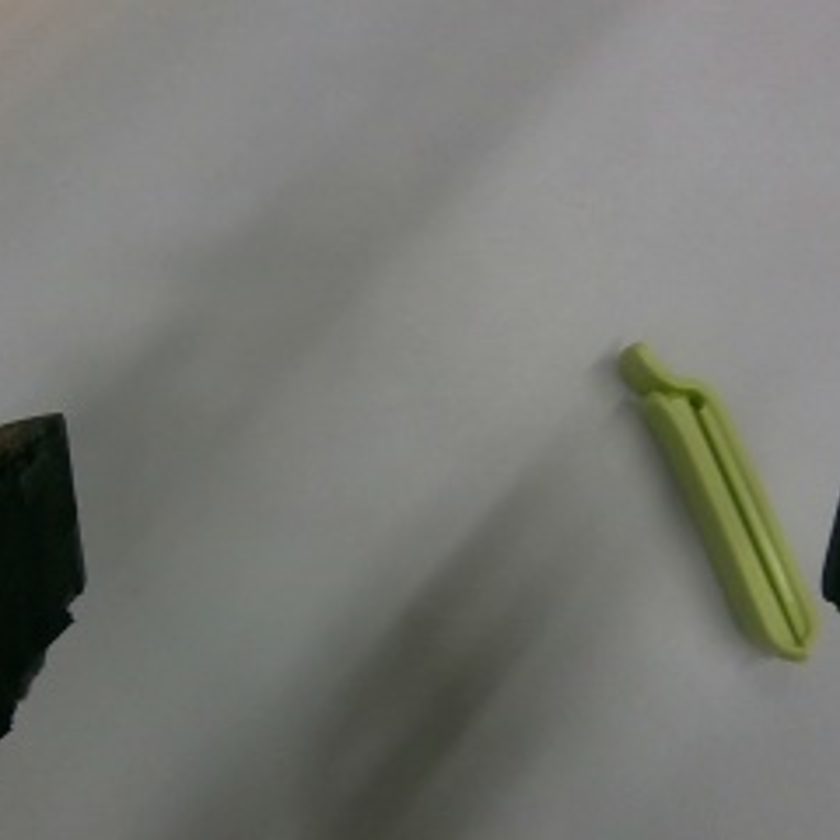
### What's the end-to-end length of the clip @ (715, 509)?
about 6.1 cm

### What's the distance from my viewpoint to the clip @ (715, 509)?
about 14.4 cm

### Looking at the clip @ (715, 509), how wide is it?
about 1.4 cm

